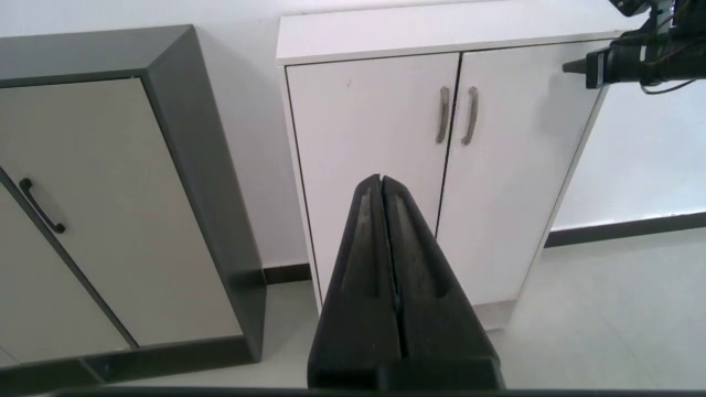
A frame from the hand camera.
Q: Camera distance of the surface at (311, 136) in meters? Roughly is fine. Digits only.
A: 0.50
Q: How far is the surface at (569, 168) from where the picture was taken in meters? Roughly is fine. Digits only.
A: 0.59
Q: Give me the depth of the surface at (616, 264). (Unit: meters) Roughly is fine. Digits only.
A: 0.99
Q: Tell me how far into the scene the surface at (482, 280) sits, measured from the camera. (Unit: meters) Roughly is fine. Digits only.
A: 0.75
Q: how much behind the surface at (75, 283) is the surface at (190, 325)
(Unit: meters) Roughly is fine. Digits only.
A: 0.10
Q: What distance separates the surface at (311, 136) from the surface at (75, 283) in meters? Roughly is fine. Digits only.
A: 0.48
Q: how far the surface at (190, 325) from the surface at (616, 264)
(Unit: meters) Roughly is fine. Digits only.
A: 1.09
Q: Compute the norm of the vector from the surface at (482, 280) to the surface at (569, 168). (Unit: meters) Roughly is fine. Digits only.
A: 0.28
